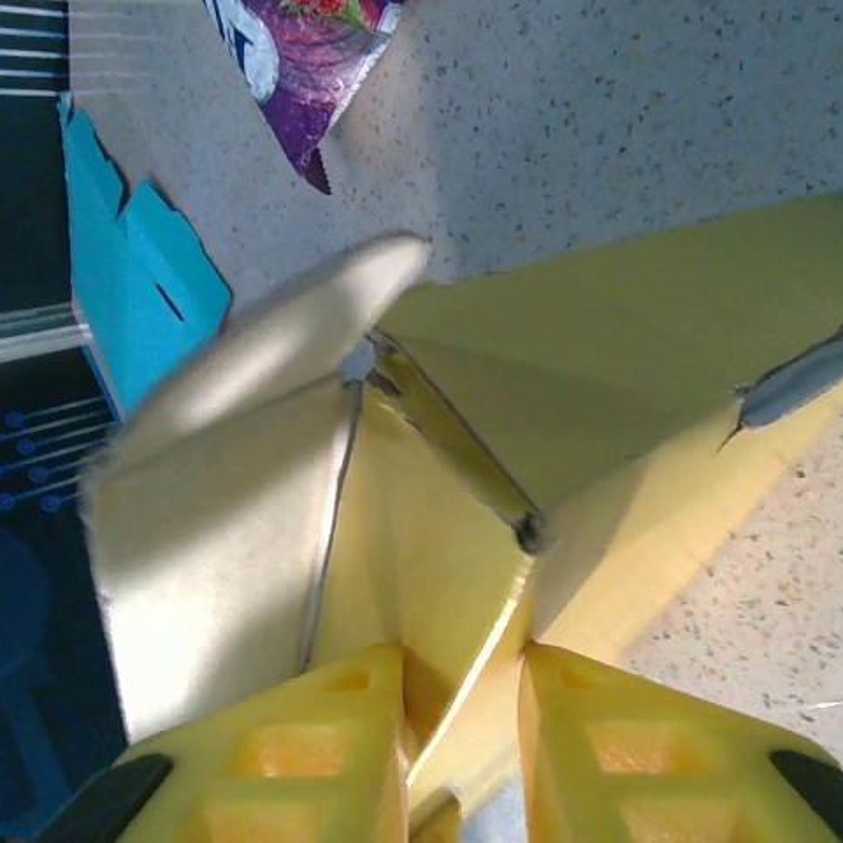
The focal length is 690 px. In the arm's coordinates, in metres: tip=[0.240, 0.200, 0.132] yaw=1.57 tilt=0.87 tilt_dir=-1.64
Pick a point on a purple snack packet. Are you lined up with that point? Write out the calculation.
Purple snack packet: pixel (304, 53)
Going straight down, the gripper lands at: (469, 682)
Error right in the image ≈ -0.190 m
Error up in the image ≈ 0.097 m
Image right, in the arm's axes = (cos(yaw), sin(yaw)) = (cos(1.57), sin(1.57)) = (0.001, 1.000)
Image up, in the arm's axes = (-sin(yaw), cos(yaw)) = (-1.000, 0.001)
Move = error right · image right + error up · image up = -0.190 · (0.001, 1.000) + 0.097 · (-1.000, 0.001) = (-0.097, -0.190) m
Goal = tip + move = (0.240, 0.200) + (-0.097, -0.190) = (0.143, 0.010) m
Length of the move = √((-0.097)² + (-0.190)²) = 0.213 m
Lined up (within 0.02 m)? 0.213 ≥ 0.02, so no
